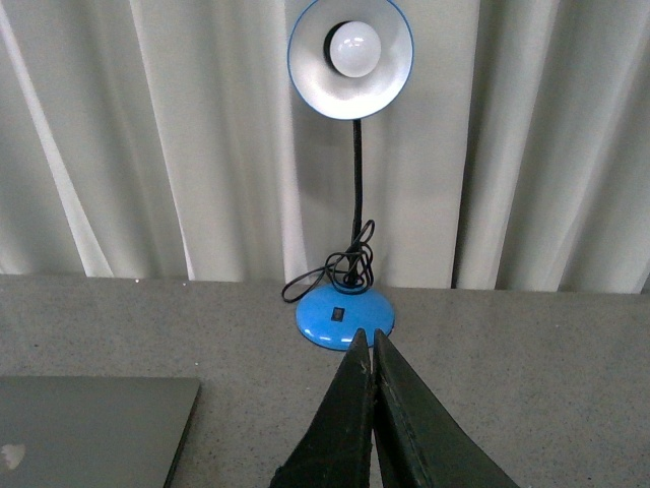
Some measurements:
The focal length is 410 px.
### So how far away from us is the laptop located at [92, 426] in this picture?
roughly 41.0cm

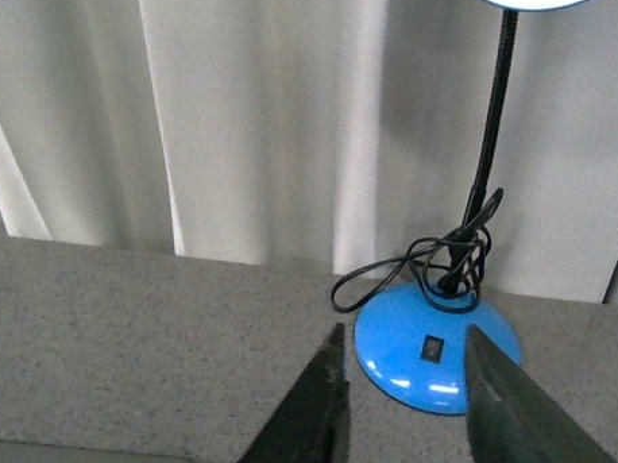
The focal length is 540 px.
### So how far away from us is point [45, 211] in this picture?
roughly 53.7cm

